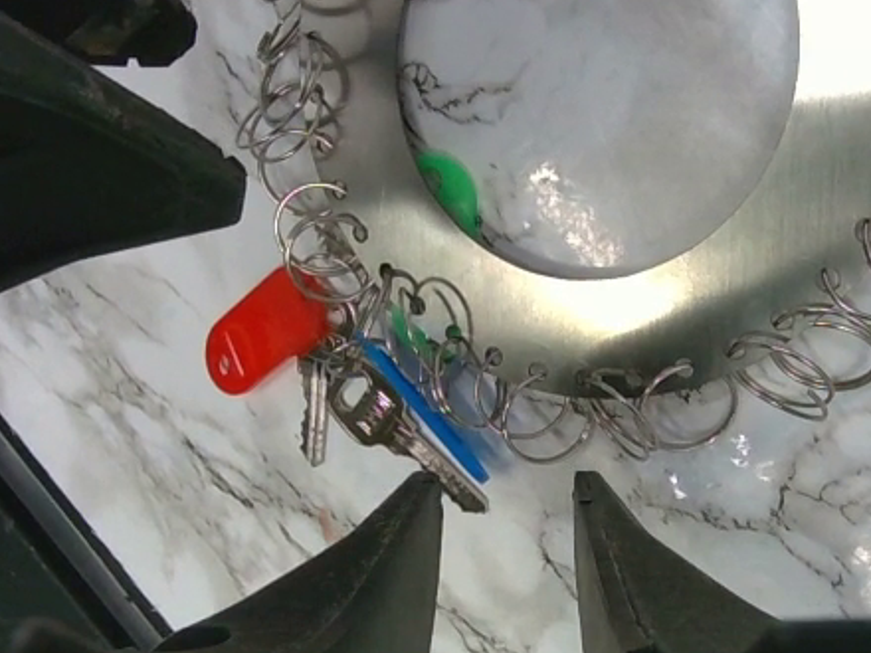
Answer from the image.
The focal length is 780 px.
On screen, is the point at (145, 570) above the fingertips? No.
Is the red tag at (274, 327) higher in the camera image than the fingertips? Yes.
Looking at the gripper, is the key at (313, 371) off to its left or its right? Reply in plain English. Horizontally, the key at (313, 371) is offset from the gripper to the left.
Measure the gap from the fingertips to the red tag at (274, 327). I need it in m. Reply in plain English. Measured from the fingertips, the red tag at (274, 327) is 0.095 m away.
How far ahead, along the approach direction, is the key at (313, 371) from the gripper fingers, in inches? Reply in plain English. To be level with the key at (313, 371), the gripper must still advance 2.4 in.
